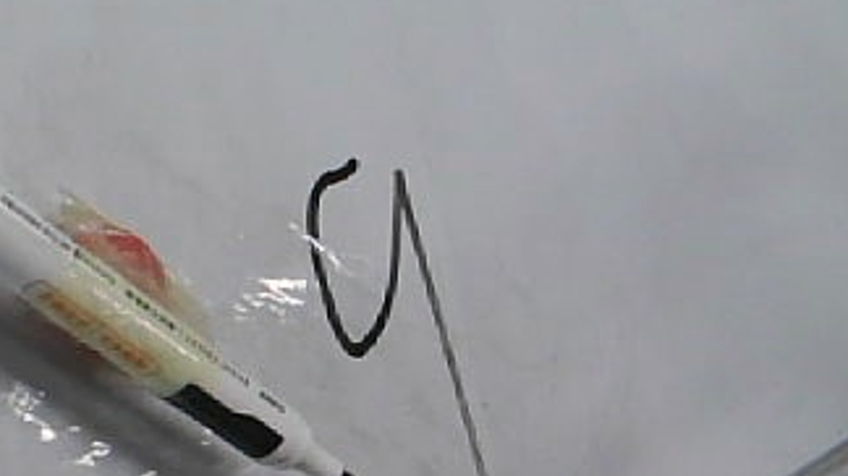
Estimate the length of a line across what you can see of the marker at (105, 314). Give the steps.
True span ≈ 1.6 cm
Edge pixels: (85, 343), (129, 281)
Span in pixels = sqrt((129 - 85)^2 + (343 - 281)^2) = 76 px
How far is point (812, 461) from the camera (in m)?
0.515
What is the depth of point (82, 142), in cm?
28.8
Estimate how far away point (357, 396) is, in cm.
33.9
